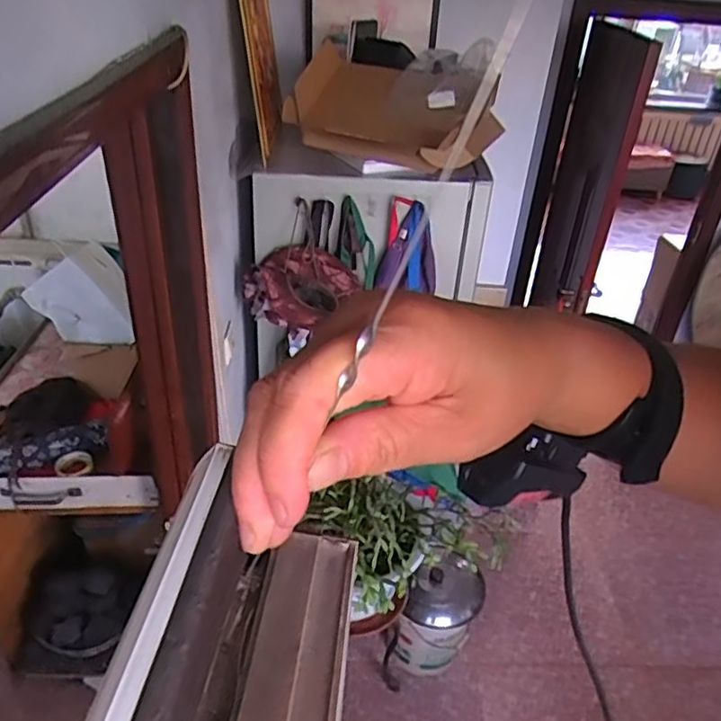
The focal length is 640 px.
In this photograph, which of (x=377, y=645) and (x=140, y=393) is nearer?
(x=140, y=393)

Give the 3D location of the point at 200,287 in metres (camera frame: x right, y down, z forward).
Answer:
(-0.294, -0.135, 1.173)

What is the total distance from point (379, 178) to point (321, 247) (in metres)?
0.222

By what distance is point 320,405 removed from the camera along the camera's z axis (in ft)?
0.565

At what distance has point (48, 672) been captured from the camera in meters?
1.813

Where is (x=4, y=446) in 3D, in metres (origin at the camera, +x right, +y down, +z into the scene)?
(-0.831, 0.200, 1.486)

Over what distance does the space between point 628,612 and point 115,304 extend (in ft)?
6.193

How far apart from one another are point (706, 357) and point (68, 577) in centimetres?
197.6

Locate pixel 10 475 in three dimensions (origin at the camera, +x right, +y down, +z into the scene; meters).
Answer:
(-0.800, 0.262, 1.457)

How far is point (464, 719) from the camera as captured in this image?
1.885 meters

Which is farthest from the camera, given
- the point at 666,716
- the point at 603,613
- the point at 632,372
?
the point at 603,613

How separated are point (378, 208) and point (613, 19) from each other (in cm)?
157.5

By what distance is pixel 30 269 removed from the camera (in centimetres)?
244.6

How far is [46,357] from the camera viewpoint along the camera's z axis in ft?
6.155

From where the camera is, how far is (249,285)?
1.580 m

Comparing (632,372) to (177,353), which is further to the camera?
(177,353)

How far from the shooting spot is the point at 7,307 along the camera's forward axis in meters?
2.380

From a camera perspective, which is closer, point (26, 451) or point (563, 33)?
point (26, 451)

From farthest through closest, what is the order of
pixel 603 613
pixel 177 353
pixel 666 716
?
pixel 603 613, pixel 666 716, pixel 177 353

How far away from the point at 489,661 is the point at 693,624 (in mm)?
716

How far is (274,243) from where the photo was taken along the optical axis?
1615mm

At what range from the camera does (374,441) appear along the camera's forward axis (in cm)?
19.0

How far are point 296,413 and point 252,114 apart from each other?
1517 mm
